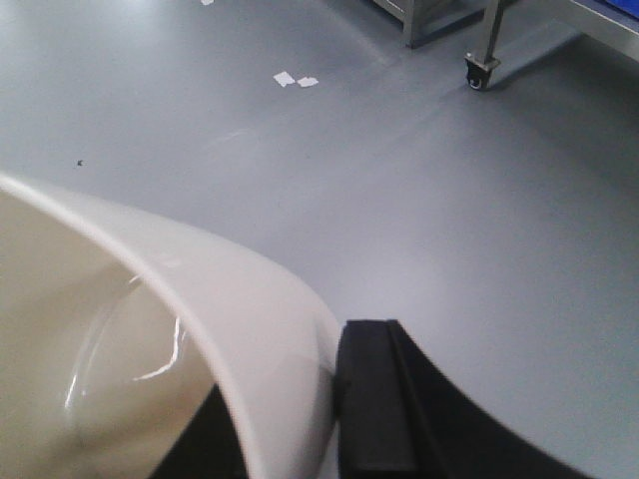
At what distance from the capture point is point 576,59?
160.0cm

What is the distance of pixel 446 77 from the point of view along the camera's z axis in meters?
1.58

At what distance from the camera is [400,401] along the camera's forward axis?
0.10m

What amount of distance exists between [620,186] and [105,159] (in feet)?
4.67

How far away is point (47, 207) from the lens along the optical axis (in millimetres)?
107

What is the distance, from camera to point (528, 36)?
1.67m

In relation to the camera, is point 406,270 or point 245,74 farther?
point 245,74

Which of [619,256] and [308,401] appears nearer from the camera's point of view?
[308,401]

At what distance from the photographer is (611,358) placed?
1.05 metres

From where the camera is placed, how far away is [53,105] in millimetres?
1654

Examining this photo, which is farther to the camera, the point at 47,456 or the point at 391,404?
the point at 47,456

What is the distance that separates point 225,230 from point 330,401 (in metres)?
1.22

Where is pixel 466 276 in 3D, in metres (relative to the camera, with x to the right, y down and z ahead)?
(0.340, 0.124, 1.172)

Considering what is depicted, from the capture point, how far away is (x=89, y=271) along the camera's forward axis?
190 mm

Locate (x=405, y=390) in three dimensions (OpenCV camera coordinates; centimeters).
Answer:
(1.6, 3.2, 9.6)

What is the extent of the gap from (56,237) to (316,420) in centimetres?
12.2

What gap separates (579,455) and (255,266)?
1.05 m

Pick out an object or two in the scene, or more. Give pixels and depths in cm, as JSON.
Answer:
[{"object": "white bin", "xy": [201, 270], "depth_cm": 12.3}]
